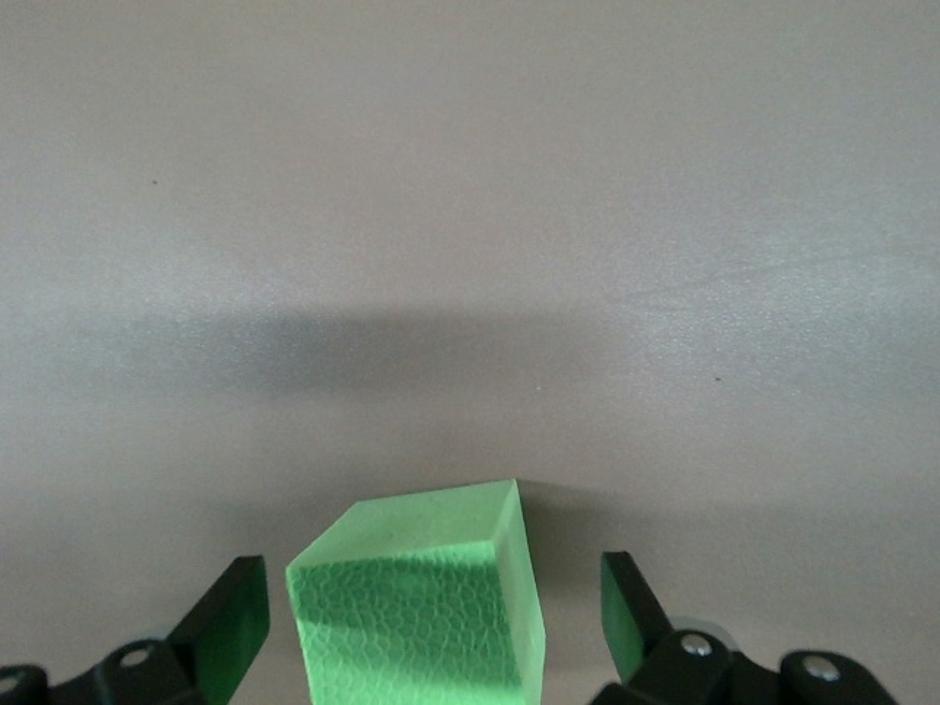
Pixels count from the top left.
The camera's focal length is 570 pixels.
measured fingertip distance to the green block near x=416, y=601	1.7 centimeters
